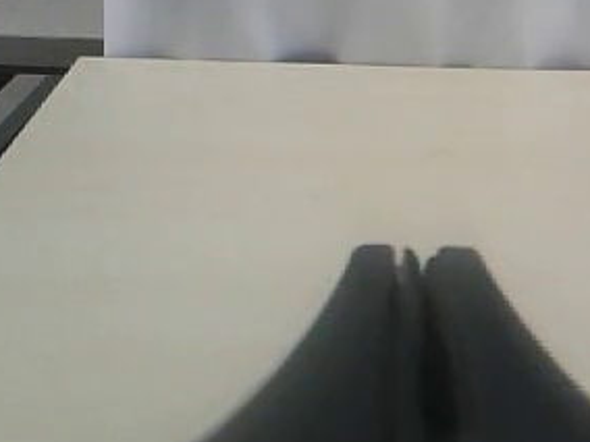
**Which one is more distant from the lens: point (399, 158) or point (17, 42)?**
point (17, 42)

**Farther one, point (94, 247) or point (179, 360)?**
point (94, 247)

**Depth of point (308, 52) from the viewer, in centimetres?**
73.3

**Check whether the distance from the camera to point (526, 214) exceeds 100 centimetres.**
No

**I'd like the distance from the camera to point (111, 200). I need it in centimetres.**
58.4

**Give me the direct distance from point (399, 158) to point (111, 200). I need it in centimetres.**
16.4

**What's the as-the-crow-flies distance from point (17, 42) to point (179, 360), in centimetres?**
46.6

